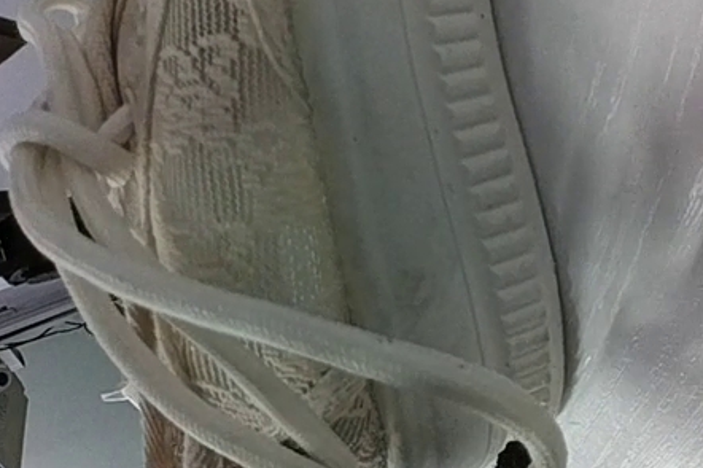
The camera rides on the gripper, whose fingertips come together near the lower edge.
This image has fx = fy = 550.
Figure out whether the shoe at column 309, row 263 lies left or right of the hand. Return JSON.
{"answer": "left"}
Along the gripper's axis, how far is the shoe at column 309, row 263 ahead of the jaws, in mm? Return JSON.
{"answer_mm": 6}
